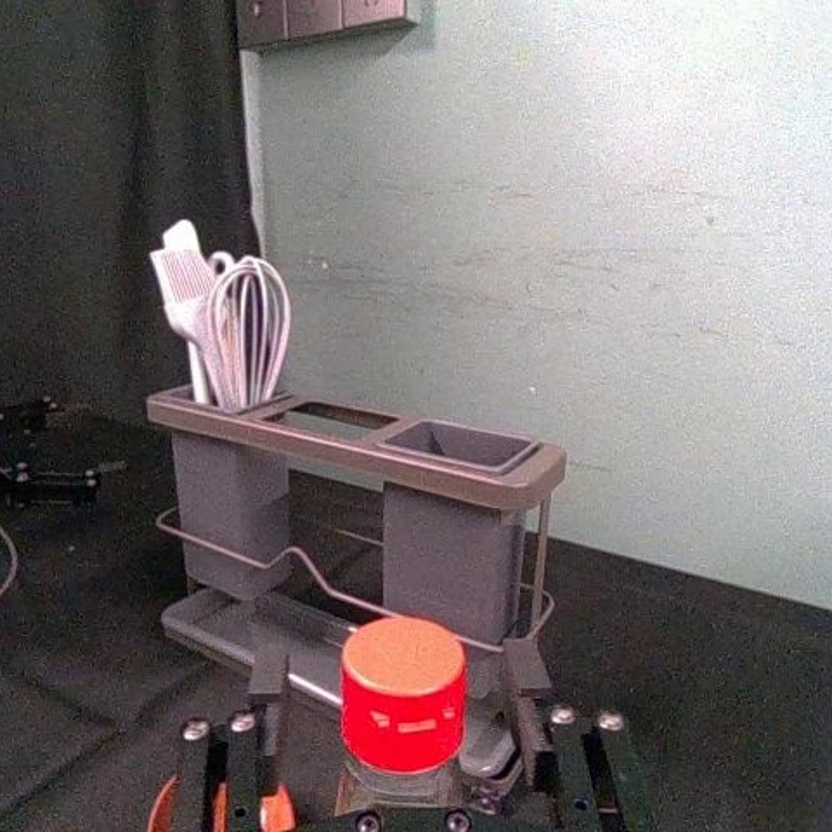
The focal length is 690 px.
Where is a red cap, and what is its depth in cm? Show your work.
Pixel: (403, 663)
Opposite edges: (402, 617), (402, 772)
Apparent span = 772 - 617 = 155 px
Physical span ≈ 3.3 cm
Distance from the camera = focal length × physical span / apparent span = 690 × 3.3 / 155 = 14.7 cm
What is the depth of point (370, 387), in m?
0.99
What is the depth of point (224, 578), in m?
0.41
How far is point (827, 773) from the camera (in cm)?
33.7
